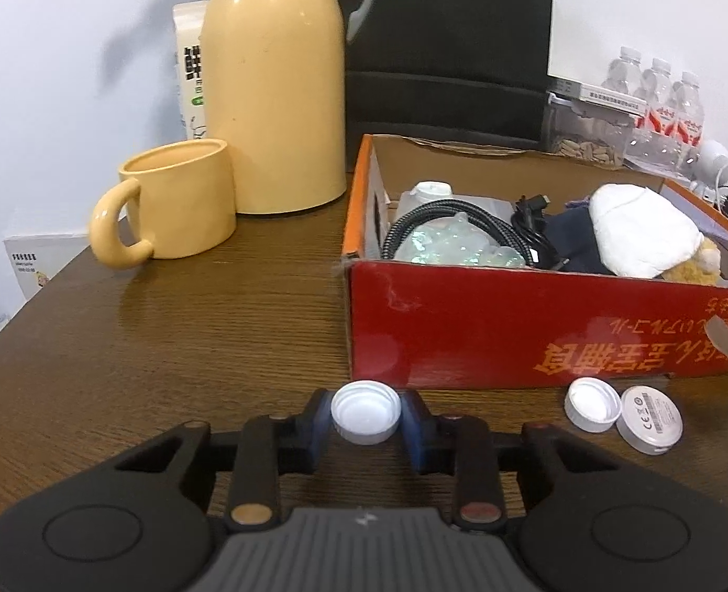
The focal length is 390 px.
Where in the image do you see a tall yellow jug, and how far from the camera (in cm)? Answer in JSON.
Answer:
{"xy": [273, 95], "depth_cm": 29.0}

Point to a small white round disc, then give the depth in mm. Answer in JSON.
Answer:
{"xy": [650, 420], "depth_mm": 144}

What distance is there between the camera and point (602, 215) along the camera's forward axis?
8.14 inches

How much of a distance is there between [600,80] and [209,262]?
22.94 inches

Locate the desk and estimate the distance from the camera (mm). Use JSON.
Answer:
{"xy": [223, 321], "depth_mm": 223}

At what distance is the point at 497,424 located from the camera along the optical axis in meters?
0.162

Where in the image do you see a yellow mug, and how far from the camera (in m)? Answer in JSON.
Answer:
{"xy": [182, 200], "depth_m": 0.263}

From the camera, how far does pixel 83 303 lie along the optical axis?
0.237 meters

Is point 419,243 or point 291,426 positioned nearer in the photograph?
point 291,426

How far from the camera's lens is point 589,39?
410mm

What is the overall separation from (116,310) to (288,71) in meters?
0.230

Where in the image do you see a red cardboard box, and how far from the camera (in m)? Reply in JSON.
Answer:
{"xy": [527, 321], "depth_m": 0.149}

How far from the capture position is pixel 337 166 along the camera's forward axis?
0.365 metres

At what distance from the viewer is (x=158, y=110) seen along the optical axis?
544 mm

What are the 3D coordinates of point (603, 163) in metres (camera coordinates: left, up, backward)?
(-0.237, 0.132, -0.319)

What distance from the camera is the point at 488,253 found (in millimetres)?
225

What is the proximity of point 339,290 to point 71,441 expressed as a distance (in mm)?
183

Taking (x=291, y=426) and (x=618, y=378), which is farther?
(x=618, y=378)

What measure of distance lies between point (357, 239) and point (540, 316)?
0.262ft

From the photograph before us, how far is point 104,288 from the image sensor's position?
0.830 feet

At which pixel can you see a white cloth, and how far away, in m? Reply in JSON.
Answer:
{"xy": [642, 237], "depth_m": 0.192}

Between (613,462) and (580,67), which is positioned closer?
(613,462)

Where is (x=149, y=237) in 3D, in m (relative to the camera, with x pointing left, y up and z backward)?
(0.168, 0.047, -0.271)
